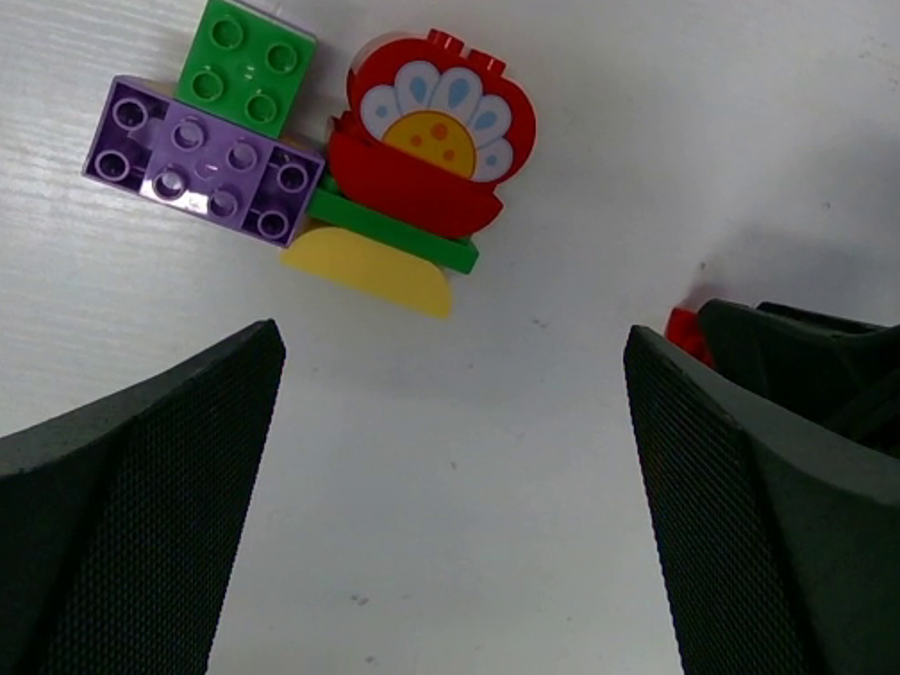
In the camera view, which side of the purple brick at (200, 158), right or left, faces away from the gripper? Left
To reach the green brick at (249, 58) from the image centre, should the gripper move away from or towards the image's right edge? Away from
